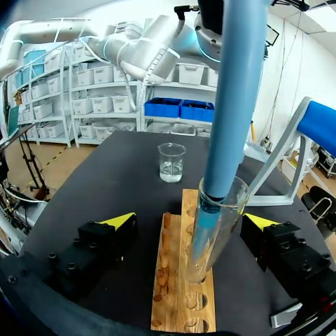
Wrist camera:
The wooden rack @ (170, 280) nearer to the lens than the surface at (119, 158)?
Yes.
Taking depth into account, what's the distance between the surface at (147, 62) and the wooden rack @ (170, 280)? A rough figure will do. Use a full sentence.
The vector from the surface at (147, 62) to the wooden rack @ (170, 280) has a length of 14 inches.
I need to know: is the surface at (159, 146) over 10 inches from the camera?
Yes.
